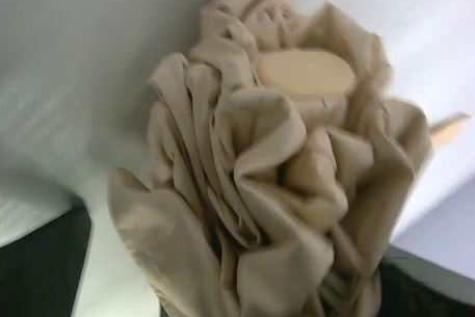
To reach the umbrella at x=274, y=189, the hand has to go right.
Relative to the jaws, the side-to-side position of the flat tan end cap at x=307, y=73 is 1.0in right.
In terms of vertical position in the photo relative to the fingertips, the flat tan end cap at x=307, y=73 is further up.
